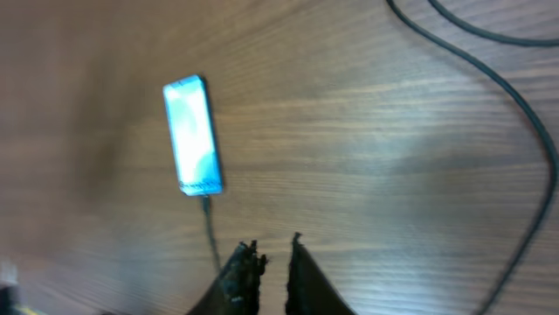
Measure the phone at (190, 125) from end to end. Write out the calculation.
Physical span: about 16.3 cm
Edge pixels: (182, 79), (202, 194)
Apparent span = sqrt((202 - 182)^2 + (194 - 79)^2) = 117 px
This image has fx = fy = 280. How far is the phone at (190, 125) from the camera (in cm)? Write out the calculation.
Depth = focal length * physical span / apparent span = 280 * 16.3 / 117 = 39.0 cm
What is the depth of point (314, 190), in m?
0.327
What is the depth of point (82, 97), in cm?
52.3
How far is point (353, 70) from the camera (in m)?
0.293
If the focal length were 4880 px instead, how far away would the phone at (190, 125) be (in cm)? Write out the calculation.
Depth = focal length * physical span / apparent span = 4880 * 16.3 / 117 = 679.9 cm
